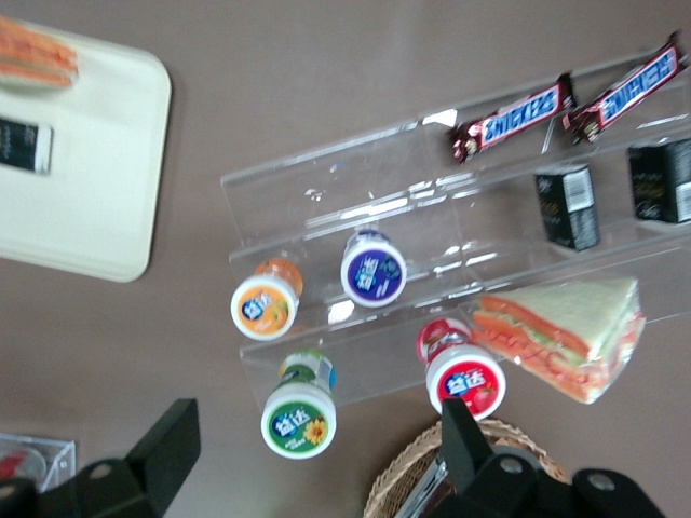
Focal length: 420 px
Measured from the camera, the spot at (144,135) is 19.0 inches away.
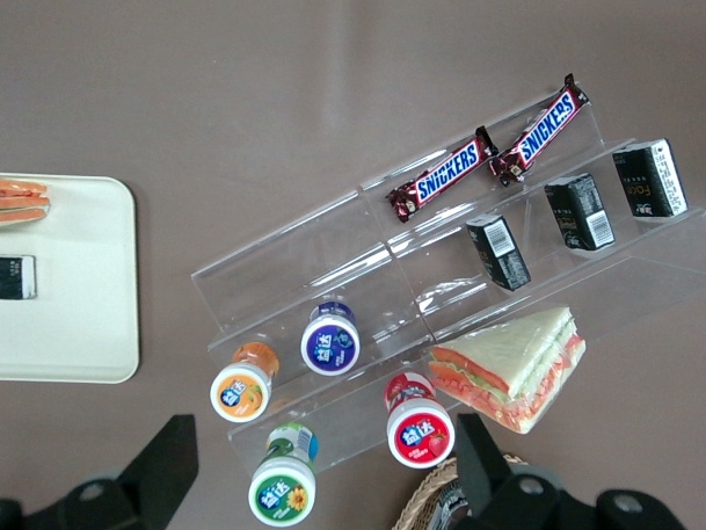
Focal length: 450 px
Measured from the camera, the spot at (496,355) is 14.7 inches away.
